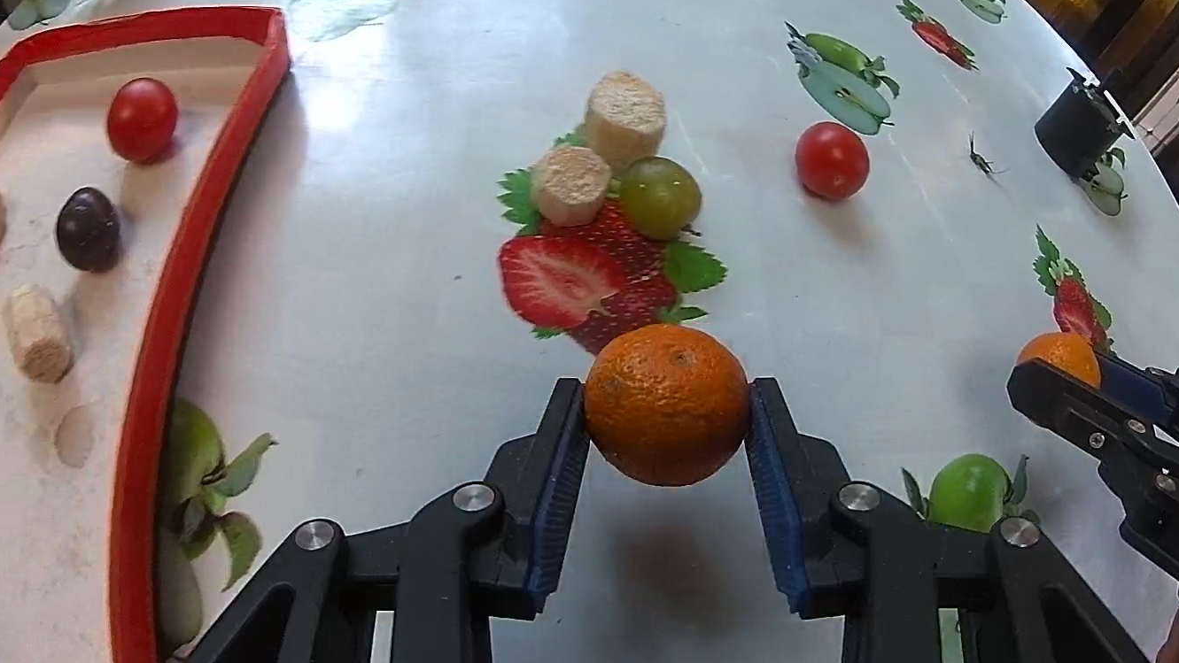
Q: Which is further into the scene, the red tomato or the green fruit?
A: The red tomato
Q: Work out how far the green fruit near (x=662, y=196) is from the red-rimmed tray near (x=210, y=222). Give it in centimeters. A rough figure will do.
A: 15 centimeters
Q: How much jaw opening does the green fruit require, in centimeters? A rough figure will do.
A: 3 centimeters
